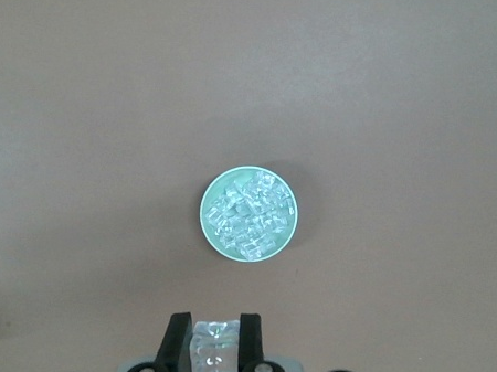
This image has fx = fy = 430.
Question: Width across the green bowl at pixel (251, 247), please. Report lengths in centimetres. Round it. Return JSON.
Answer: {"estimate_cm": 13}

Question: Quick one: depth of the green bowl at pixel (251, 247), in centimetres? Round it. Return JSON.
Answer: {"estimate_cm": 60}

